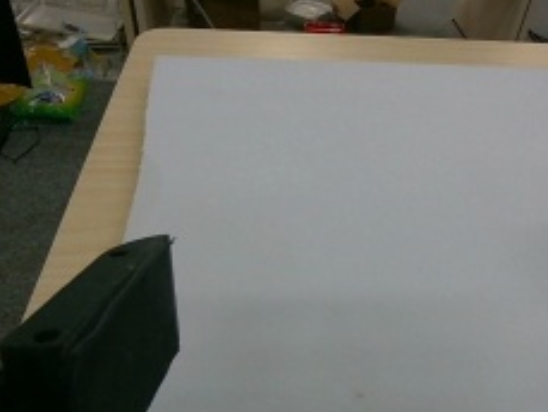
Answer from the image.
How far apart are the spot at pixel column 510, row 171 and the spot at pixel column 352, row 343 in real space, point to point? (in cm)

About 15 cm.

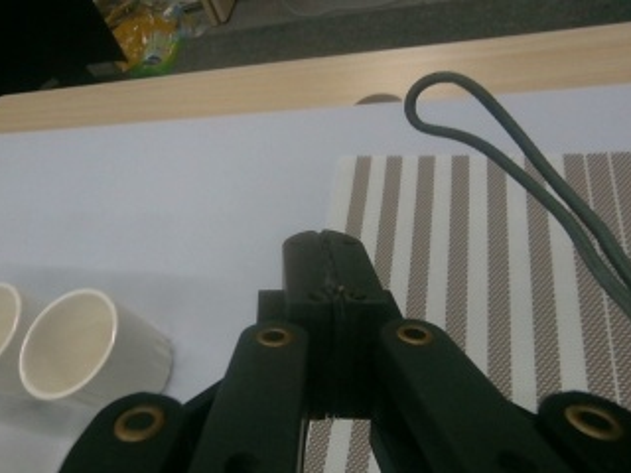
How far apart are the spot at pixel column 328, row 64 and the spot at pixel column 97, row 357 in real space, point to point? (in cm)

About 33 cm.

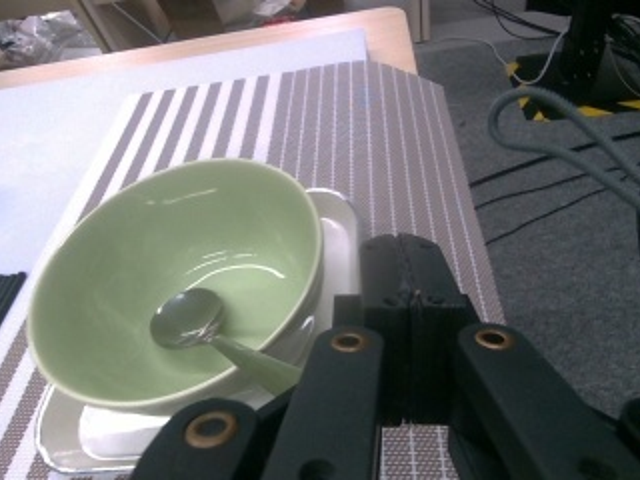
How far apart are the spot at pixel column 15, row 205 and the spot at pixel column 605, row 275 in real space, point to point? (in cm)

About 102 cm.

